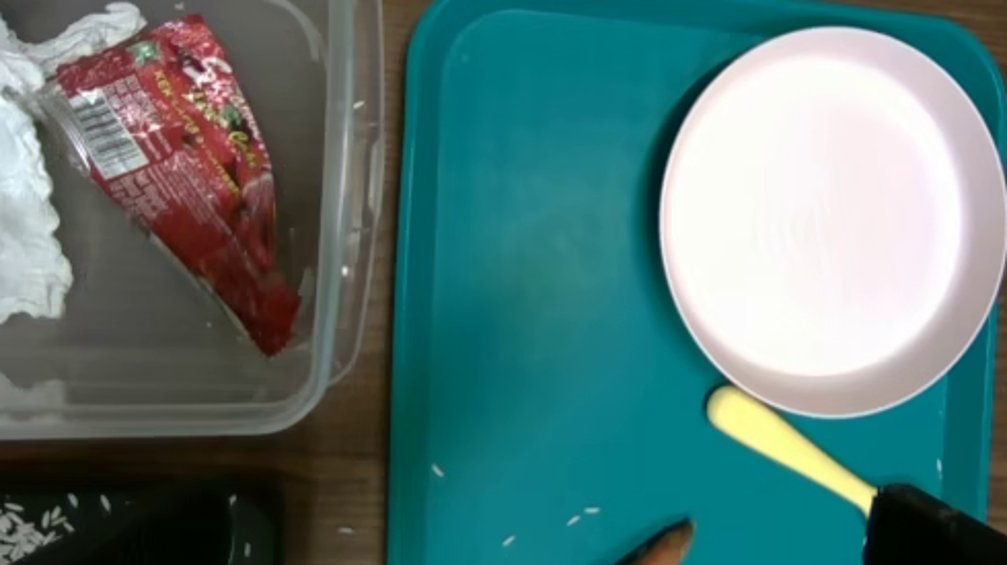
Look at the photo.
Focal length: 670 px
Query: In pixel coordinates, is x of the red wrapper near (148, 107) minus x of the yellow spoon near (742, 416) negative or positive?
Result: Negative.
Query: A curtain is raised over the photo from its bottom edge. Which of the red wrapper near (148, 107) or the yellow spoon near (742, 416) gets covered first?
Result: The yellow spoon.
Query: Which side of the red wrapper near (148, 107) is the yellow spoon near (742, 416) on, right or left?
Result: Right.
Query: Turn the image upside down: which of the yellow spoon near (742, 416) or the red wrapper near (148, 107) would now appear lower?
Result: The red wrapper.
